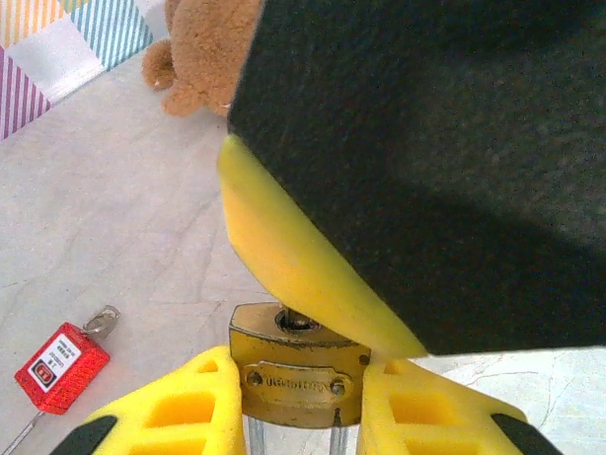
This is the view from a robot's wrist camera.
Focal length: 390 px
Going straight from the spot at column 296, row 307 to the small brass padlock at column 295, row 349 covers 17 mm.
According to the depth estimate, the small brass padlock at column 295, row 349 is 77 mm from the camera.
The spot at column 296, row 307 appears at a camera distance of 64 mm.
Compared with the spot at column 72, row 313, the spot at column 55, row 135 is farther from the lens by 168 mm.
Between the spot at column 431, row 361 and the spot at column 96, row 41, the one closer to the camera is the spot at column 431, row 361.
